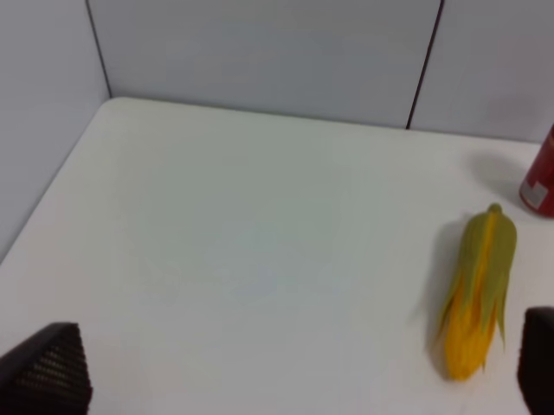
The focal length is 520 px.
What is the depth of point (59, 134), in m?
0.55
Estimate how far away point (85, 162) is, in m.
0.56
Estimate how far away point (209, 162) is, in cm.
56.9
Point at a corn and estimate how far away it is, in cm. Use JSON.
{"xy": [476, 290], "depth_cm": 41.2}
